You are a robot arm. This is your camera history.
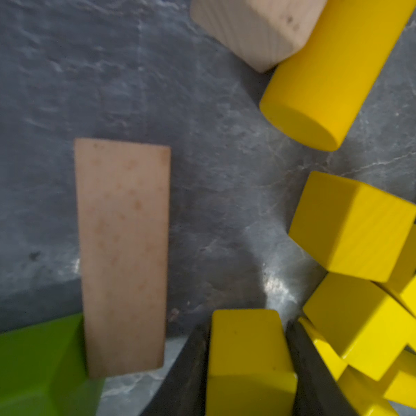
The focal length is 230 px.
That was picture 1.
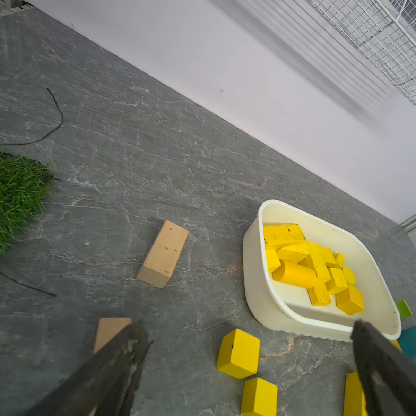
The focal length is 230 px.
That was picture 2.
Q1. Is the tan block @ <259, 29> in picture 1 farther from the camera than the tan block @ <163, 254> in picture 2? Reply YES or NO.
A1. NO

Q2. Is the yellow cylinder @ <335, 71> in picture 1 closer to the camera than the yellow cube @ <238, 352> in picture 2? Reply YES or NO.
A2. YES

